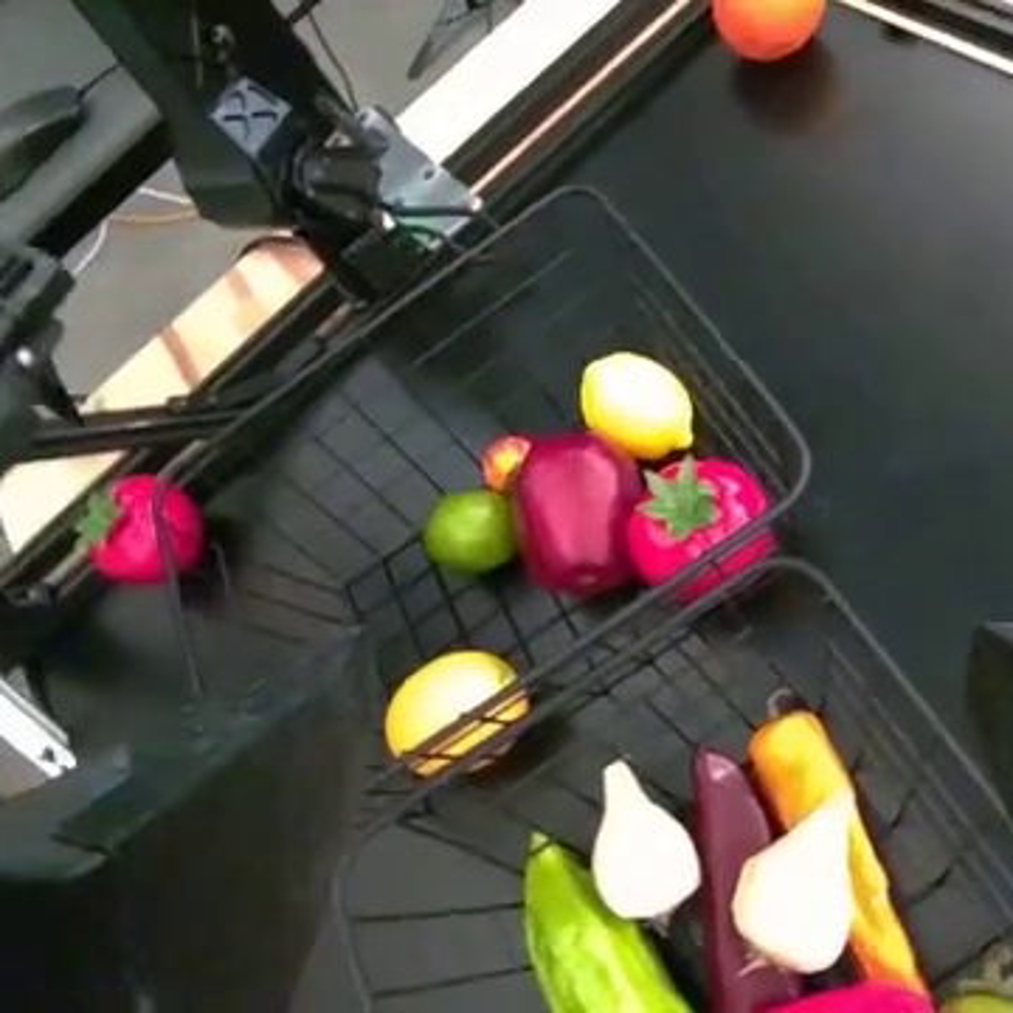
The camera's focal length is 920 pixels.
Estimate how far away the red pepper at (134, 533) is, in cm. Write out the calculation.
True span ≈ 7.2 cm
Opposite edges: (90, 556), (193, 504)
Span in pixels = √((193 − 90)² + (556 − 504)²) = 115 px
Distance from the camera = focal length × true span / span in pixels = 920 × 7.2 / 115 = 57.6 cm
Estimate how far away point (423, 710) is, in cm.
44.7
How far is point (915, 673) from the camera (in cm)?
42.4
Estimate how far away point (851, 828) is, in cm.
37.0
